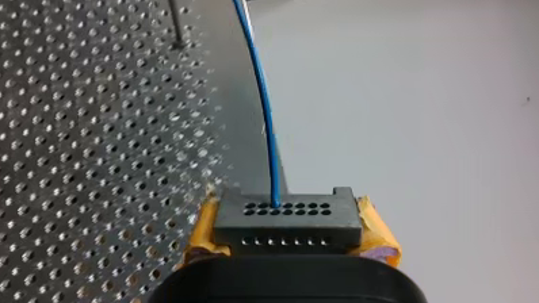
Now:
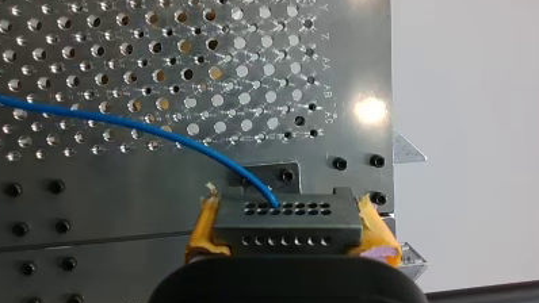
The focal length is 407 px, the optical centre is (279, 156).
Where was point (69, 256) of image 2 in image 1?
out of view
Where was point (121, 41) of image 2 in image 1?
[79, 284]
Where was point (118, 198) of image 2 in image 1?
out of view
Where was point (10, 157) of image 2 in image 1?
out of view
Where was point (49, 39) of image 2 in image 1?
[19, 293]
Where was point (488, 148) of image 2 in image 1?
out of view
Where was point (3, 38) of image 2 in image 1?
out of view
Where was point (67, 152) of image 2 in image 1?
out of view
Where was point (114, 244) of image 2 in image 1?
out of view
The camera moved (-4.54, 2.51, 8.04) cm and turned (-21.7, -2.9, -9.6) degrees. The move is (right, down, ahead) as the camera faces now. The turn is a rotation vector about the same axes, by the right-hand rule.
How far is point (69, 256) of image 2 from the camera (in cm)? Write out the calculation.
Same point in image 1: out of view, so can't triangulate
Depth ≈ 31.0 cm
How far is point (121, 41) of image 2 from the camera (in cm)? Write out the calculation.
Same point in image 1: (79, 284)
Lens distortion: small
Without the rotation = (79, 284) rotated by (21.7, 2.9, 9.6) degrees = (105, 94)
Disparity in y = 94 - 41 = 53 px
Pixels from centre = 94 - 156 = -62 px
Depth = (focal length · move down - pixels from centre · move ahead) / disparity = (407 · 2.51 - (-62) · 8.04) / 53 = (1021.57 - (-498.48)) / 53 = 1520.05 / 53 = 28.7 cm
